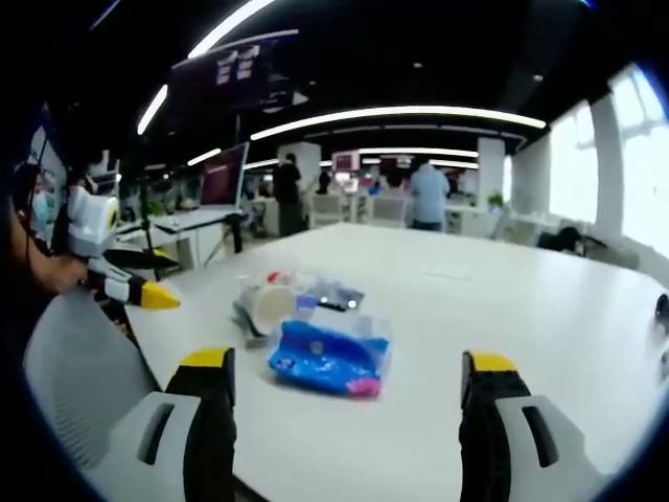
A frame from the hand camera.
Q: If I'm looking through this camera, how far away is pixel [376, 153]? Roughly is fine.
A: 553 cm.
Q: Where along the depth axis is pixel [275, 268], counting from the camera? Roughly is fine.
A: 59 cm.
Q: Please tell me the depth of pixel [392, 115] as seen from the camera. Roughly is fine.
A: 453 cm.
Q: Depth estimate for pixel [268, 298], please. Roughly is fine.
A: 29 cm.
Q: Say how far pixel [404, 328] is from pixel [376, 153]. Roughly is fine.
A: 598 cm.
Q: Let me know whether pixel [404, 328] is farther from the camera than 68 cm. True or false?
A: False.
